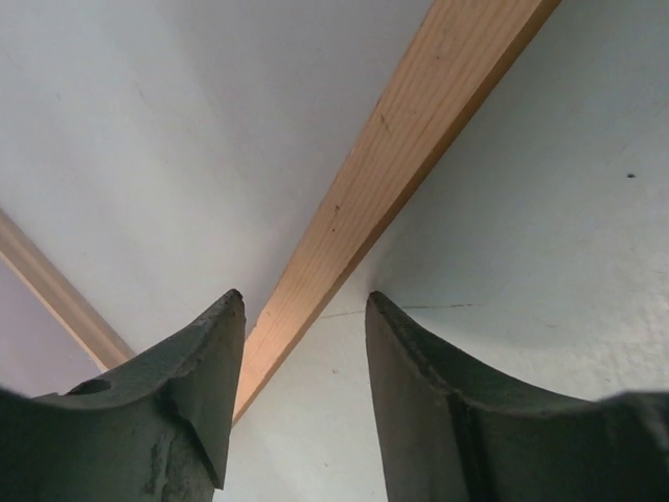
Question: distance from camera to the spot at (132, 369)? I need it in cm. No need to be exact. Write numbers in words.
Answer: Eight centimetres.

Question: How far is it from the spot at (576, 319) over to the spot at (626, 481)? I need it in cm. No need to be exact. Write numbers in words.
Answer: Nine centimetres.

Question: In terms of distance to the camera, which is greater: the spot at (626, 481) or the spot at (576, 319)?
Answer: The spot at (576, 319).

